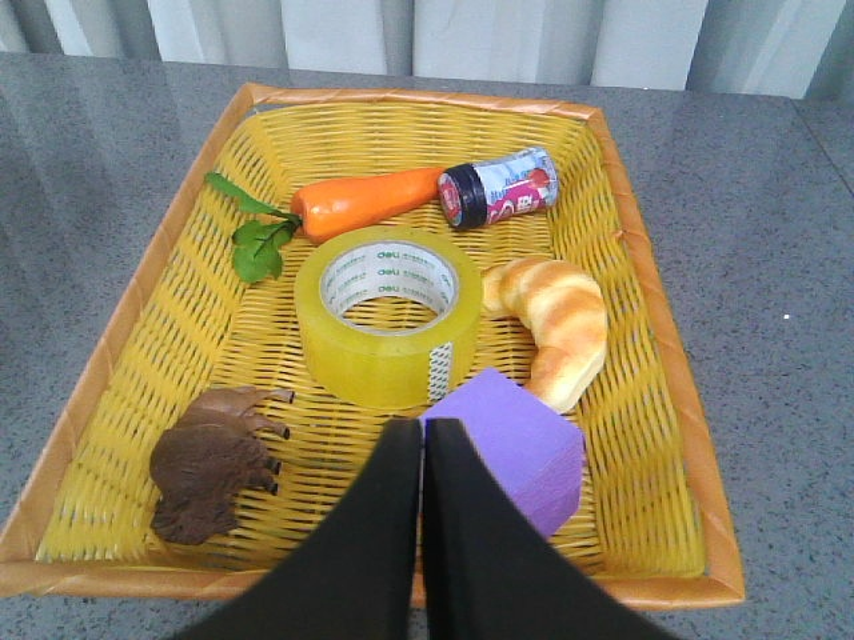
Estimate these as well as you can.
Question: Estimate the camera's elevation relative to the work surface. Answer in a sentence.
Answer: The lens's height over the work surface is 321 mm.

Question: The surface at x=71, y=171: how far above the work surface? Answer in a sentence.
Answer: Measured up from the work surface, the surface at x=71, y=171 is at 0 mm.

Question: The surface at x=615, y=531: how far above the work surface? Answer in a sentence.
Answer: The surface at x=615, y=531 is 27 mm above the work surface.

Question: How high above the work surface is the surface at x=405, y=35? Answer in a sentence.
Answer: Relative to the work surface, the height of the surface at x=405, y=35 is 37 mm.

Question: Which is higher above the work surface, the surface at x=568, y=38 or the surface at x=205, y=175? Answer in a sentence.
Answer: Of the surface at x=568, y=38 and the surface at x=205, y=175, the surface at x=205, y=175 is higher.

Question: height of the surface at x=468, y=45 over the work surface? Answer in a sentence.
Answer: Measured up from the work surface, the surface at x=468, y=45 is at 35 mm.

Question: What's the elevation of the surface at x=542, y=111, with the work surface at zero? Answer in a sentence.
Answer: Measured up from the work surface, the surface at x=542, y=111 is at 59 mm.

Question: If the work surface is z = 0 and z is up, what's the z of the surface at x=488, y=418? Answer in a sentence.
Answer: Relative to the work surface, the height of the surface at x=488, y=418 is 72 mm.

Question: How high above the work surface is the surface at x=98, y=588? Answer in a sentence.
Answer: Relative to the work surface, the height of the surface at x=98, y=588 is 81 mm.

